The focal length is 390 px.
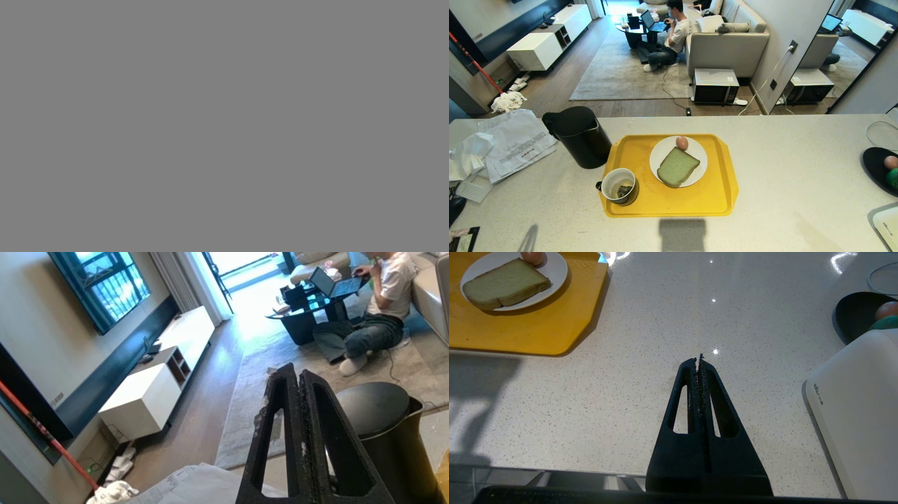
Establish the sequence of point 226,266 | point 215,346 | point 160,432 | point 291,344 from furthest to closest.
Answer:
1. point 226,266
2. point 215,346
3. point 291,344
4. point 160,432

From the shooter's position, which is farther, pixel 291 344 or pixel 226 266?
pixel 226 266

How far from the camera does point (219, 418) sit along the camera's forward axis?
9.860ft

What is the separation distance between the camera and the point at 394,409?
0.446 metres

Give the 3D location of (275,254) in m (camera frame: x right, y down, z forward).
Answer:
(0.658, -1.559, 4.907)

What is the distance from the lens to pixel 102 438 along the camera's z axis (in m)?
3.002

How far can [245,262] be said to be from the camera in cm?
499.5

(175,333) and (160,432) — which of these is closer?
(160,432)

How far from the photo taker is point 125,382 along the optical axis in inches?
129.60

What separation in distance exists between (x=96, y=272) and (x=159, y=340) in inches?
36.15

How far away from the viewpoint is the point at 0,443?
2218 millimetres

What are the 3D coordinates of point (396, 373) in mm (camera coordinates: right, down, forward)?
(1099, -29, 2371)

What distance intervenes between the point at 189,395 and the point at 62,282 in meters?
1.406

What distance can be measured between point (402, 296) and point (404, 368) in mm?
536

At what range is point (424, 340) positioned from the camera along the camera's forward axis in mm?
2566

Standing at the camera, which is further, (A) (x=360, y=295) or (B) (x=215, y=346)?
(B) (x=215, y=346)

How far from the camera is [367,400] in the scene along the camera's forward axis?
18.95 inches

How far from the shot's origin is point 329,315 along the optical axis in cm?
313.2

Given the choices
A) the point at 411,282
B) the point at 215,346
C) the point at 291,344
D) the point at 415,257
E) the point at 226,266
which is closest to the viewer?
the point at 411,282

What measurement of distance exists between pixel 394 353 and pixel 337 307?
0.671 m

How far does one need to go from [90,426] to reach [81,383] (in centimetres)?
33.3

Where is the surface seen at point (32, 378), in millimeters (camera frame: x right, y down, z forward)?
(-1225, 3, 2582)

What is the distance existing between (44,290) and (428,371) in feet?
8.829
